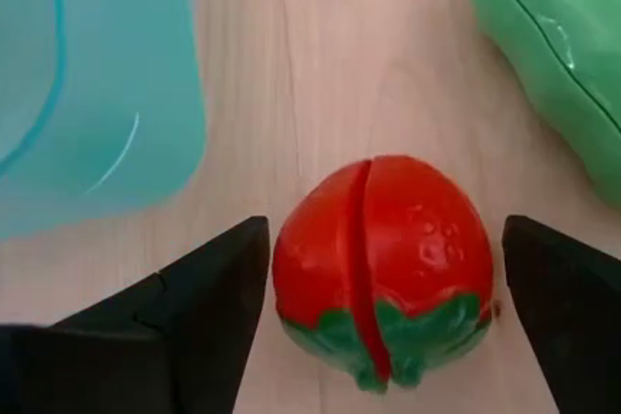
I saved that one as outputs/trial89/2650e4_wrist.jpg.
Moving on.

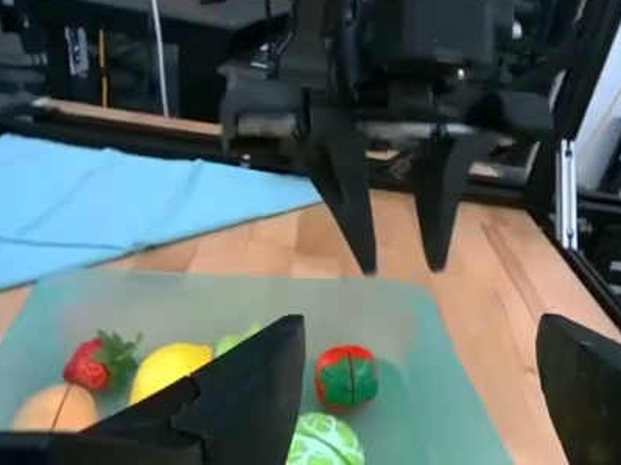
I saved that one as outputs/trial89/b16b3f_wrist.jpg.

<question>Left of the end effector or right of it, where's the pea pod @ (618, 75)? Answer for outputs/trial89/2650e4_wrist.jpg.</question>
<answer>right</answer>
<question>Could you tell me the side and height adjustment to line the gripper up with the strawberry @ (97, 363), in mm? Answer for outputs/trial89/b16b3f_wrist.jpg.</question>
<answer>175 left; 112 down</answer>
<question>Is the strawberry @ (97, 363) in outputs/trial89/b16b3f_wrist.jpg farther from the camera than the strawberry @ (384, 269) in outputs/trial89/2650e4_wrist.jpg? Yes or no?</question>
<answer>Yes</answer>
